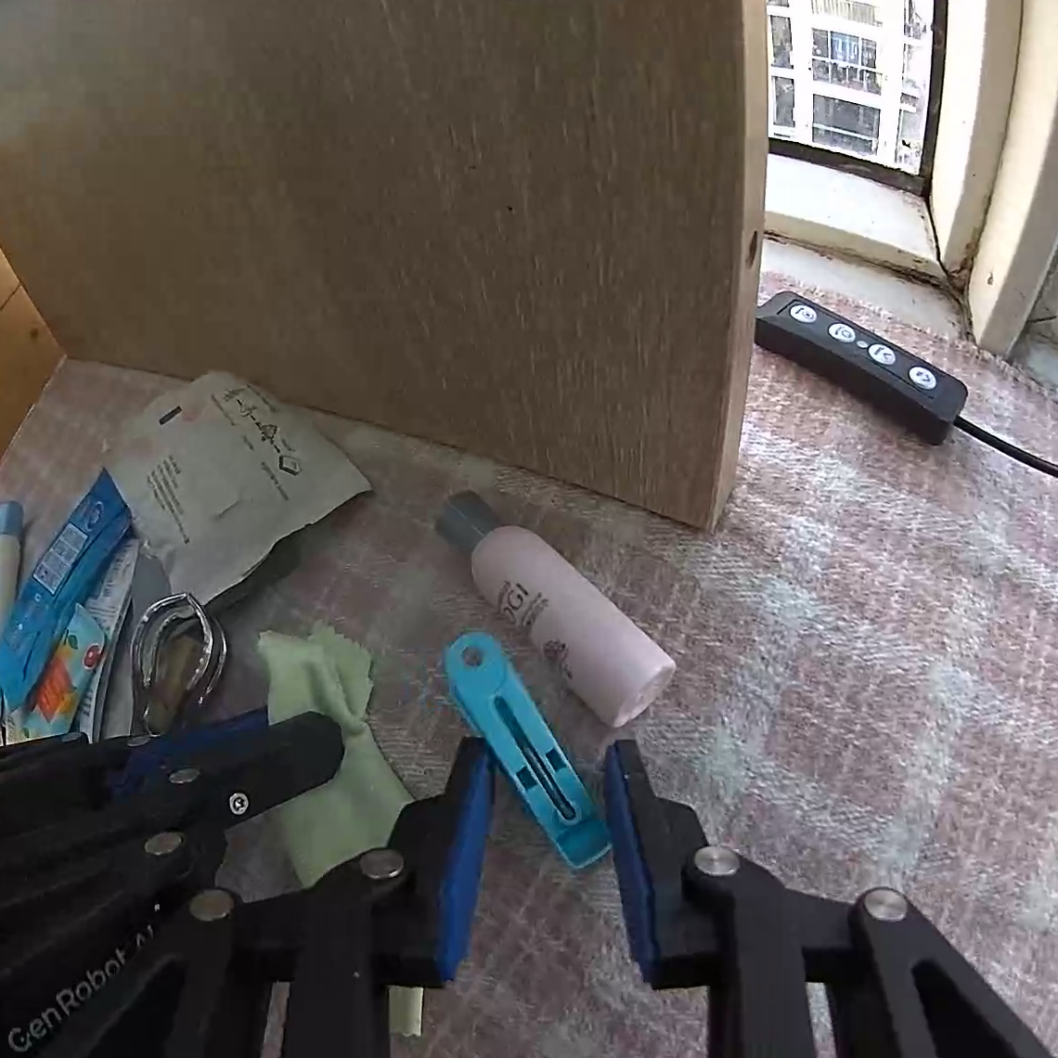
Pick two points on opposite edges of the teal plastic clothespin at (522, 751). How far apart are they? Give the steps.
True span ≈ 1.3 cm
Opposite edges: (499, 765), (551, 734)
Apparent span = √((551 - 499)² + (765 - 734)²) = 61 px
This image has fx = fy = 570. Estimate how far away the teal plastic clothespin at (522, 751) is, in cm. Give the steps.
Depth = focal length × true span / apparent span = 570 × 1.3 / 61 = 12.1 cm
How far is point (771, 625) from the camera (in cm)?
13.6
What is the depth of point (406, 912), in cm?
7.0
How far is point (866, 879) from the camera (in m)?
0.109
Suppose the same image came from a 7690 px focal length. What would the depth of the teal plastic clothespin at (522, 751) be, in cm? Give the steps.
Depth = focal length × true span / apparent span = 7690 × 1.3 / 61 = 163.9 cm
